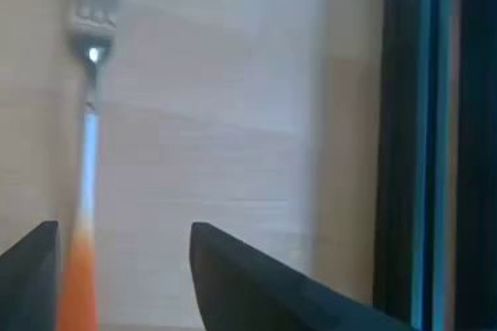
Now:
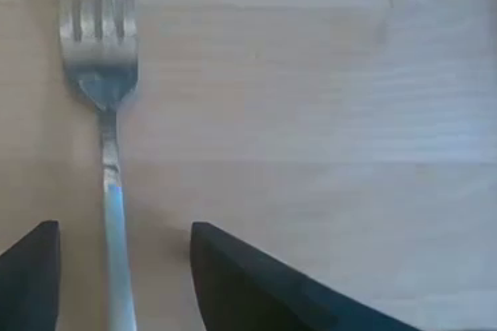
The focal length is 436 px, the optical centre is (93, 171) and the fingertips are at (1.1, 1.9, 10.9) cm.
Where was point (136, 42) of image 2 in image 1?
[115, 28]
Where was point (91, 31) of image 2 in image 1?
[88, 14]
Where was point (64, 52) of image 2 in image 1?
[69, 22]
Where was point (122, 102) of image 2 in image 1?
[102, 63]
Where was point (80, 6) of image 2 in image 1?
out of view
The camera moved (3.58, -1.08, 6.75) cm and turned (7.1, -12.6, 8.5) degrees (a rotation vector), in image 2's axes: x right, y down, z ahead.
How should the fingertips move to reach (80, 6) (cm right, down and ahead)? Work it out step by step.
In image 1: out of view, so can't triangulate
Depth ≈ 12.9 cm
Right of the camera = (x - centre x) · depth / focal length = (80 - 93) · 12.9 / 436 = -0.4 cm
Down from the camera = (y - centre y) · depth / focal length = (6 - 171) · 12.9 / 436 = -4.9 cm
Offset = (right, down, depth) - fingertips = (-0.4, -4.9, 12.9) - (1.1, 1.9, 10.9) = (-1.5, -6.8, 2.0) cm
Between the fingers? no
